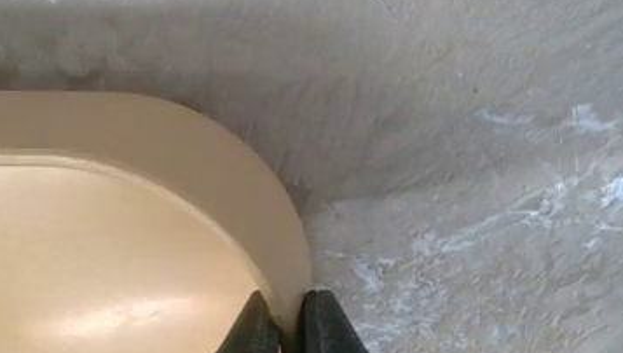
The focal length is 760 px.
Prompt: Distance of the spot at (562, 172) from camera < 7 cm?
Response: No

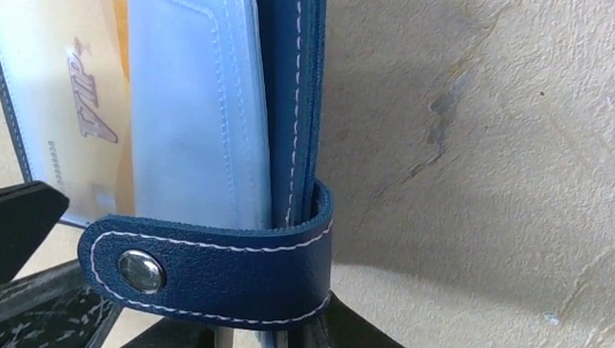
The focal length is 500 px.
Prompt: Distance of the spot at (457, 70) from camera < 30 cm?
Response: Yes

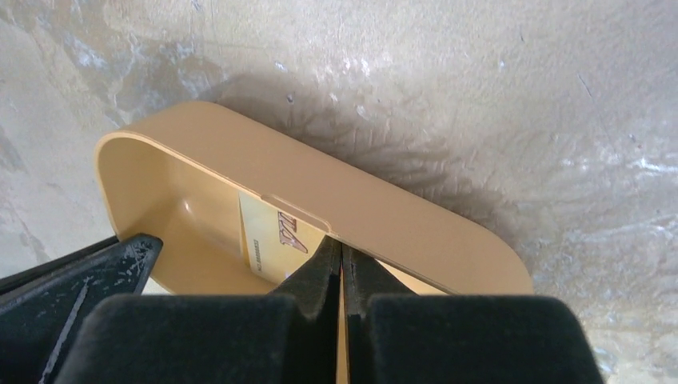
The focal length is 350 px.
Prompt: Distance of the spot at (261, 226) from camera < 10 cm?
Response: No

